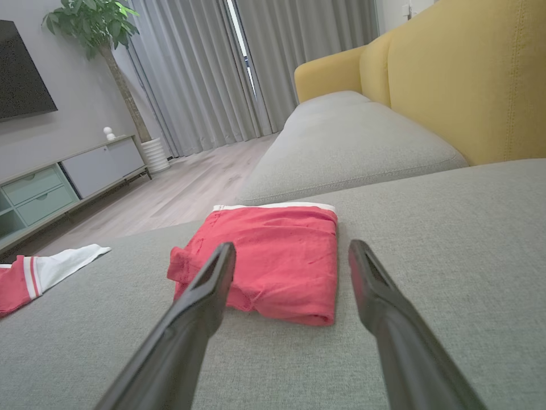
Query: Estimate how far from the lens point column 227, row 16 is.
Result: ~340.3 cm
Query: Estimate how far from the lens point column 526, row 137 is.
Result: ~49.0 cm
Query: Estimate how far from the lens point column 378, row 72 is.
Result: ~161.9 cm
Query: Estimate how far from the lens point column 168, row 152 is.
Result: ~415.4 cm
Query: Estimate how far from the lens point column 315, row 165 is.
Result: ~69.5 cm
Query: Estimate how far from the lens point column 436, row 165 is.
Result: ~58.5 cm
